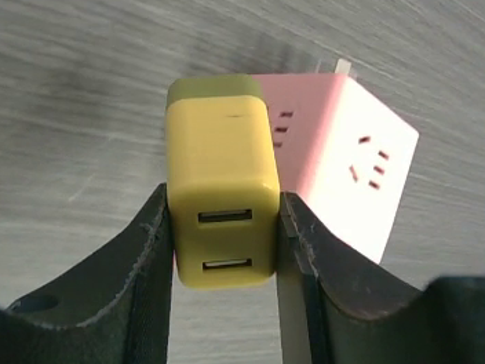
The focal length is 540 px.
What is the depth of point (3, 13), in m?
0.174
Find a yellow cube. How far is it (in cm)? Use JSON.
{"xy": [223, 192], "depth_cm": 12.2}
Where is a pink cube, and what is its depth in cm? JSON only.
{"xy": [343, 148], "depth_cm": 19.7}
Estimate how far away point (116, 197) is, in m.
0.204
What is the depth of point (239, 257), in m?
0.133
